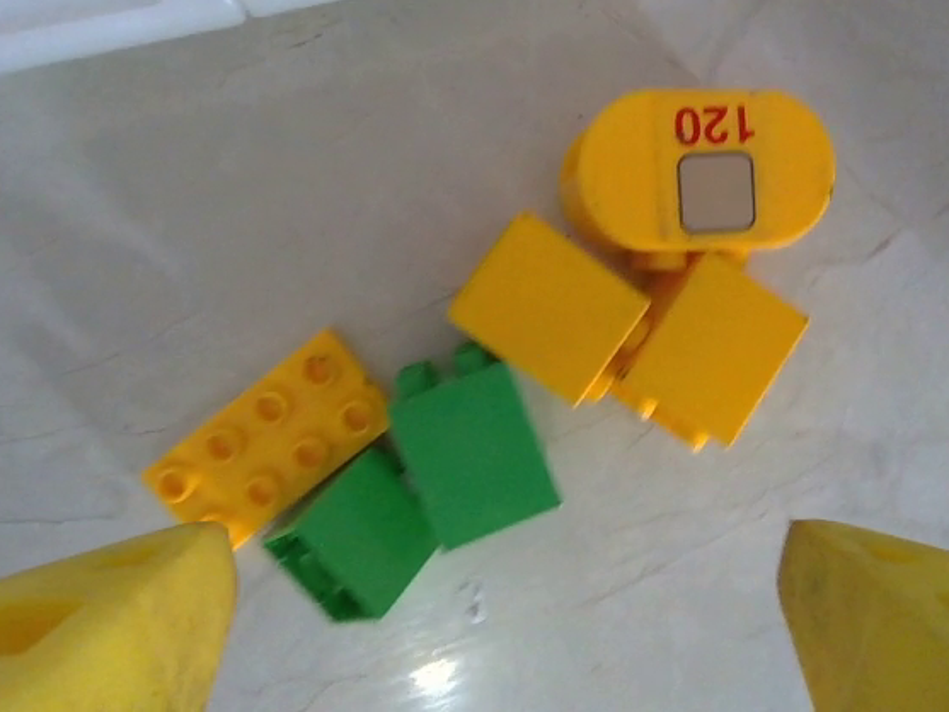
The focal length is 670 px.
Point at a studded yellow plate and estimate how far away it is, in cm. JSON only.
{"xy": [271, 436], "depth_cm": 17.6}
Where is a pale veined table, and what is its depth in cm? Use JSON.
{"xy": [917, 99], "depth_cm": 19.5}
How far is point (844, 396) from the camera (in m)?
0.198
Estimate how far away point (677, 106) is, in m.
0.159
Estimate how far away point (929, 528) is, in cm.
20.2
